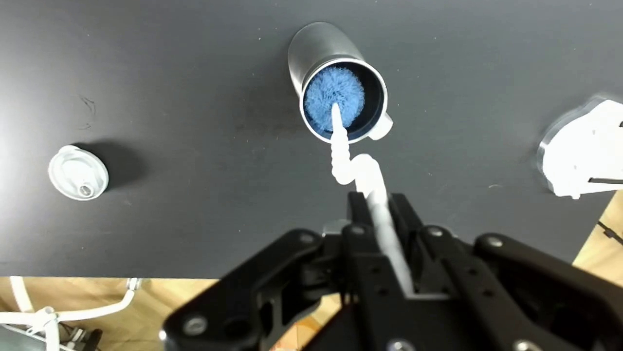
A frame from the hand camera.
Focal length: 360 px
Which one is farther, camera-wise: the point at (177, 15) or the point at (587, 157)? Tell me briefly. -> The point at (587, 157) is the farther one.
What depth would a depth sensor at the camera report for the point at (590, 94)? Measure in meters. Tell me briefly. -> That's 0.620 m.
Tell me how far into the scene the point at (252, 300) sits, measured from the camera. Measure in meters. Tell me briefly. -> Roughly 0.091 m.
